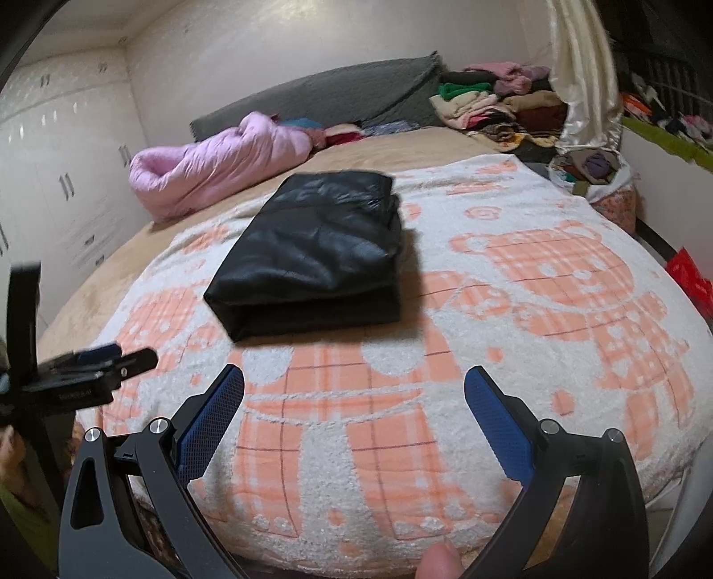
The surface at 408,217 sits 43.4 cm from the camera.
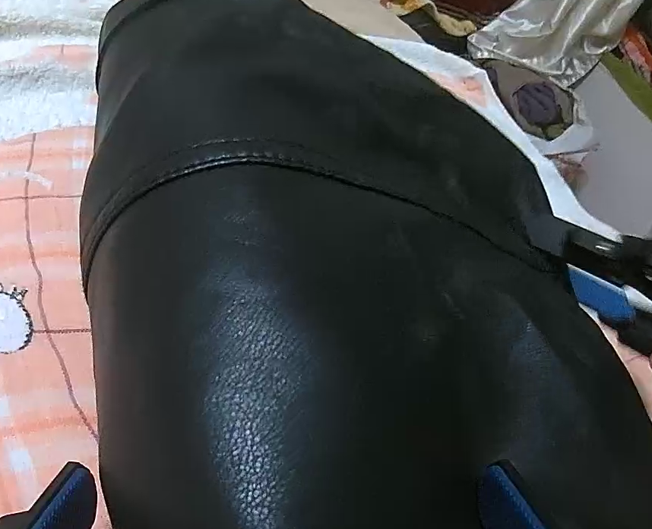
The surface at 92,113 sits 24.3 cm from the camera.
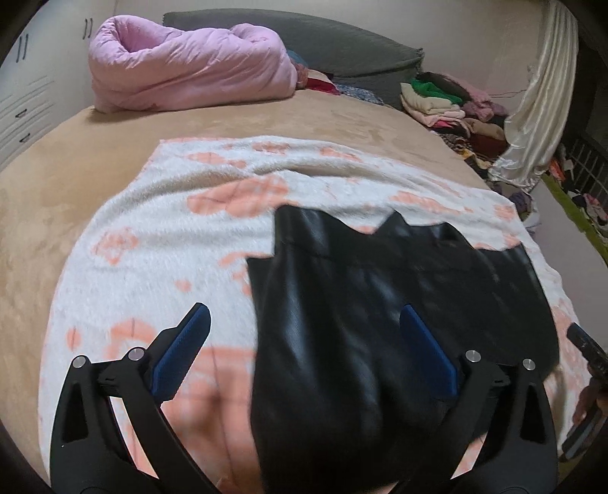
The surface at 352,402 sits 11.9 cm from the camera.
